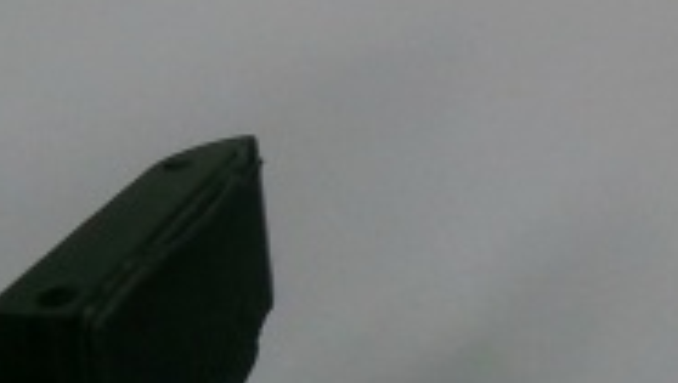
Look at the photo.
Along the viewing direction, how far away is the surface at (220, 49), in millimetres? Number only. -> 212
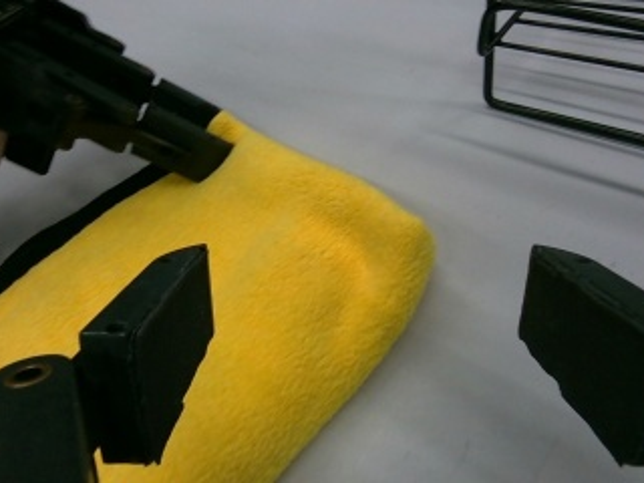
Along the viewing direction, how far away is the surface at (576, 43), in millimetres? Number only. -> 220
